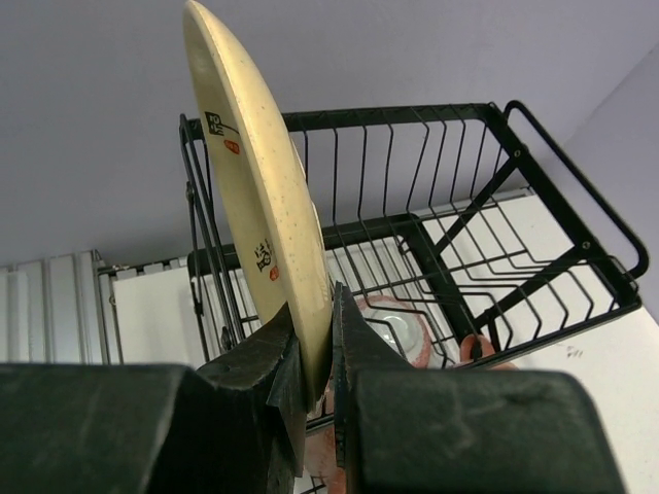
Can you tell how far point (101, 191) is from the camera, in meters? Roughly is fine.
0.39
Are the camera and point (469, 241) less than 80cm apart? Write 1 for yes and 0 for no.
1
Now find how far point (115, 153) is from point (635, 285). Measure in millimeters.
420
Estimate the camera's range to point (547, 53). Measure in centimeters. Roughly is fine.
46
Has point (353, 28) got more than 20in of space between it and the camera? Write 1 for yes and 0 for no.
0
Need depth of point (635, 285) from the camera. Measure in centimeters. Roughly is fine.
27
